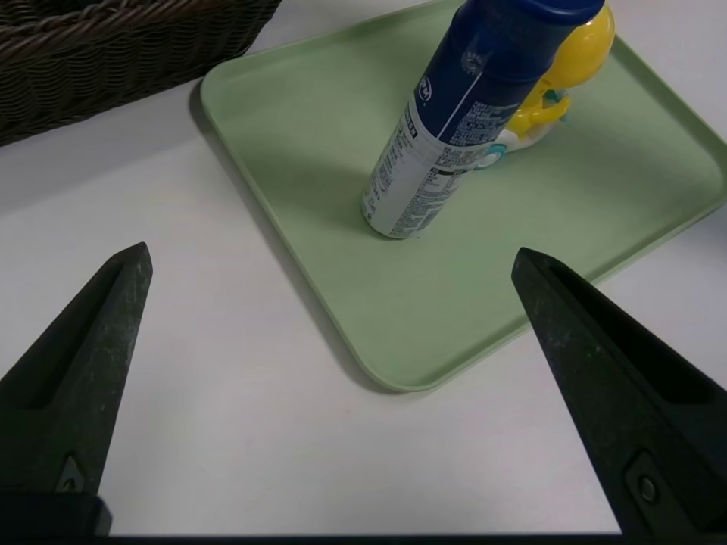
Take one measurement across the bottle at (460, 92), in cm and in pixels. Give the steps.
Real span ≈ 4.4 cm
Endpoints: (427, 66), (503, 126)
Span in pixels = √((503 − 427)² + (126 − 66)²) = 97 px
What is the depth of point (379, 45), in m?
0.403
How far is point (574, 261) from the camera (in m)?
0.344
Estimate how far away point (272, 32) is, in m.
0.395
